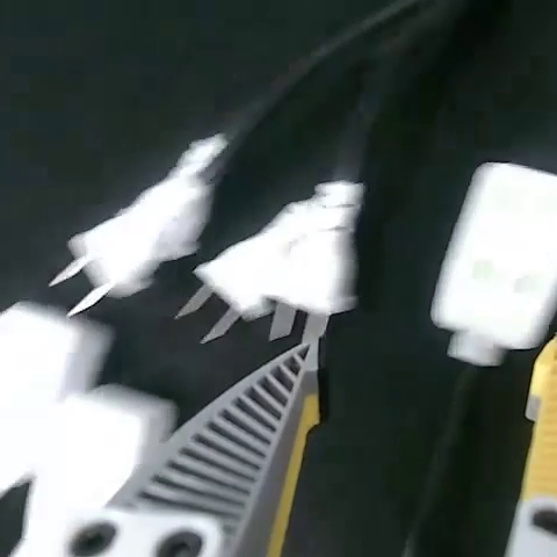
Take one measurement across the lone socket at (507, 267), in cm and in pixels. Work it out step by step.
True span: about 6.2 cm
Opposite edges: (473, 363), (542, 171)
Apparent span = sqrt((542 - 473)^2 + (363 - 171)^2) = 204 px
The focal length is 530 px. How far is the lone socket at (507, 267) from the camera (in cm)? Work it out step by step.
Distance from the camera = focal length * true span / apparent span = 530 * 6.2 / 204 = 16.1 cm
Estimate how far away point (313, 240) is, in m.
0.171
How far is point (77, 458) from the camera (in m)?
0.162
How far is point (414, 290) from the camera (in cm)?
17.5
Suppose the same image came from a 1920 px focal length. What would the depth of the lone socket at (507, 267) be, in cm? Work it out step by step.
Distance from the camera = focal length * true span / apparent span = 1920 * 6.2 / 204 = 58.4 cm
